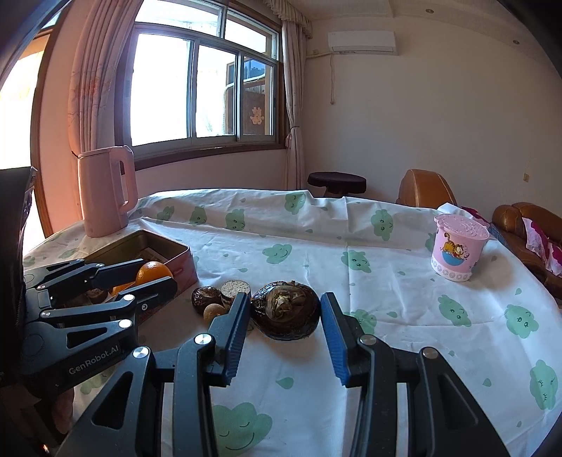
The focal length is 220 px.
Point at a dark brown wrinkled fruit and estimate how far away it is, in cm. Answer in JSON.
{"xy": [285, 310], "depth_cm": 10.9}
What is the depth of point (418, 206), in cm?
100.8
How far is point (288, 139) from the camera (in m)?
2.199
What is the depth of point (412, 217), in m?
0.367
